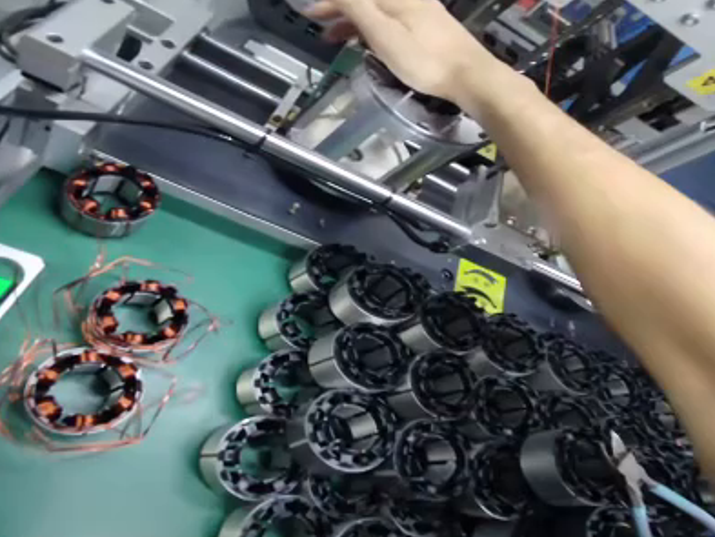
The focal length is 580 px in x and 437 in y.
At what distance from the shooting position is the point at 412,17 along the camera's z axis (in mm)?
360

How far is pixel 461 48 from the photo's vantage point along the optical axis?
353 millimetres

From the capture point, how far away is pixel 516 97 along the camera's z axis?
0.346 meters

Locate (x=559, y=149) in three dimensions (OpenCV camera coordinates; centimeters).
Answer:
(11.6, -9.2, 32.6)

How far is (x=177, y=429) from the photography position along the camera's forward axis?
39.0 cm

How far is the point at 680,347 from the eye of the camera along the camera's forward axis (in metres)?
0.297

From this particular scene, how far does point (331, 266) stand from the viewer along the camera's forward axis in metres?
0.464

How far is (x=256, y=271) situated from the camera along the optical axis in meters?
0.467

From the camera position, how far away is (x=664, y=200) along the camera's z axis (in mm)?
303

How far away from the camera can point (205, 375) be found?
1.352 feet

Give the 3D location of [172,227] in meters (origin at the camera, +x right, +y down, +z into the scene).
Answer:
(-0.143, -0.043, 0.446)

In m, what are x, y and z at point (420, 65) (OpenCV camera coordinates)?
(0.040, -0.173, 0.356)
